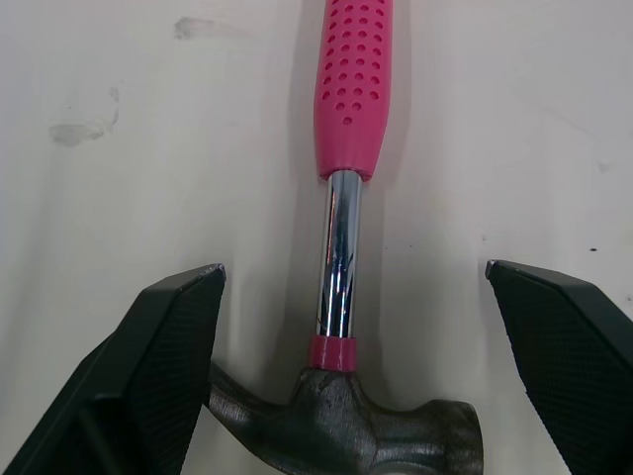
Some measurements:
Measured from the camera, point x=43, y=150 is 4.8 inches away.
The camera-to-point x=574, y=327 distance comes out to 2.7 inches.
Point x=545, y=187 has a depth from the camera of 4.3 inches.
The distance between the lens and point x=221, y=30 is 5.1 inches.
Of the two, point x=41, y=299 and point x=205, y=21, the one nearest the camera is point x=41, y=299.
